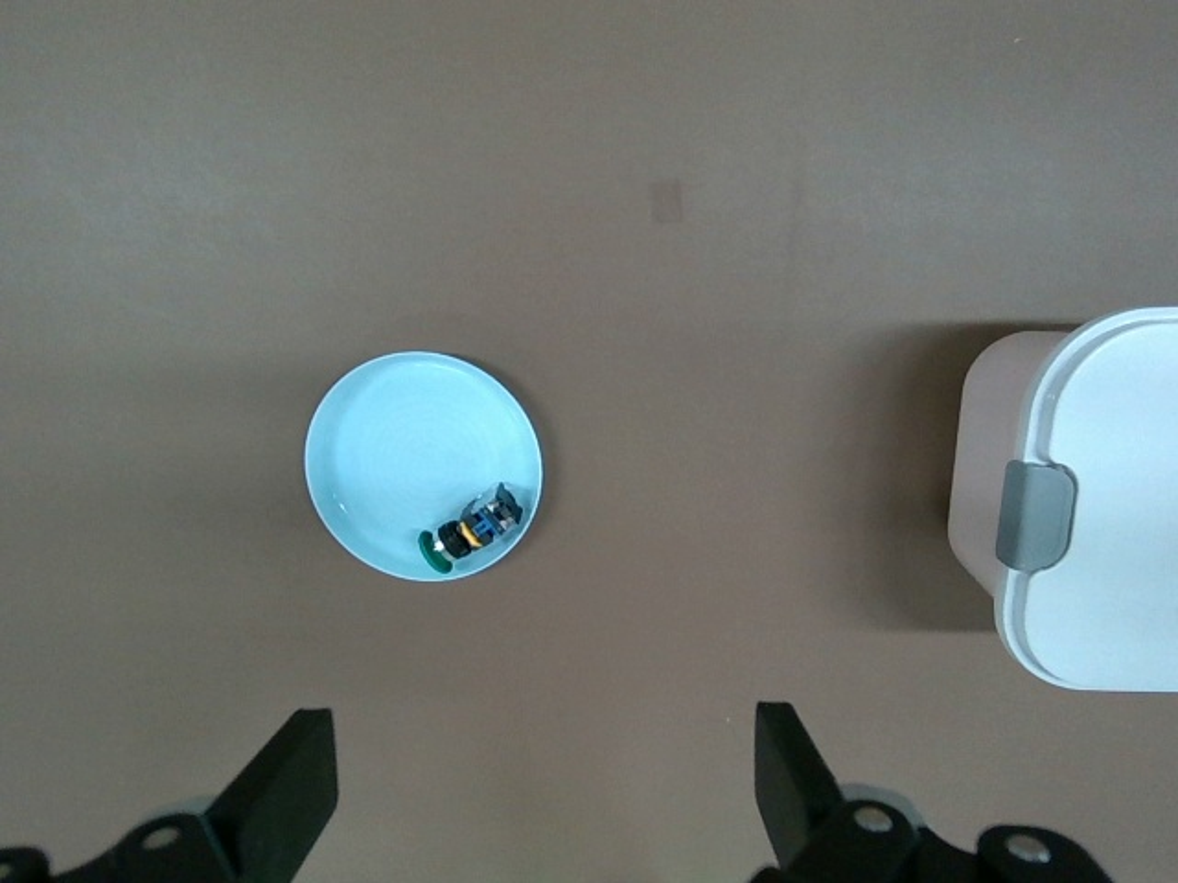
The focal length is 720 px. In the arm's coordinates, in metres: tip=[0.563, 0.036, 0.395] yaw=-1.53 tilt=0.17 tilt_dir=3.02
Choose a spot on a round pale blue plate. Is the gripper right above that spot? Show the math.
Round pale blue plate: at (418, 431)
Spot straight below the gripper: (594, 399)
Error right in the image ≈ -0.139 m
Error up in the image ≈ -0.022 m
Image right, in the arm's axes = (cos(yaw), sin(yaw)) = (cos(-1.53), sin(-1.53)) = (0.041, -0.999)
Image up, in the arm's axes = (-sin(yaw), cos(yaw)) = (0.999, 0.041)
Move = error right × image right + error up × image up = -0.139 × (0.041, -0.999) + (-0.022) × (0.999, 0.041) = (-0.028, 0.138) m
New position = tip + move = (0.563, 0.036) + (-0.028, 0.138) = (0.535, 0.174) m
Distance to move = √((-0.028)² + 0.138²) = 0.141 m
Lined up (within 0.02 m)? 0.141 ≥ 0.02, so no
